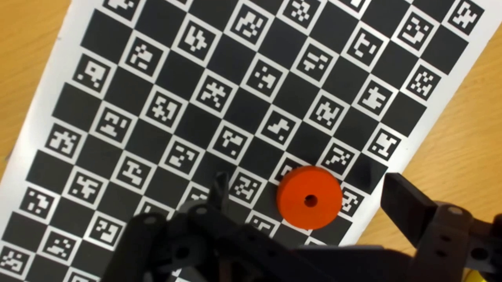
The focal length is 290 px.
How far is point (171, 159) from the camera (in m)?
0.161
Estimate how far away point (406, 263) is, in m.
0.087
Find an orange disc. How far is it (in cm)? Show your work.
Pixel: (309, 192)
Endpoints: (277, 197), (341, 197)
Span in the image = 341 − 277 = 64 px
Real span ≈ 3.6 cm
Distance = focal length × real span / span in the image = 290 × 3.6 / 64 = 16.3 cm
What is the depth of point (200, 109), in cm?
15.6
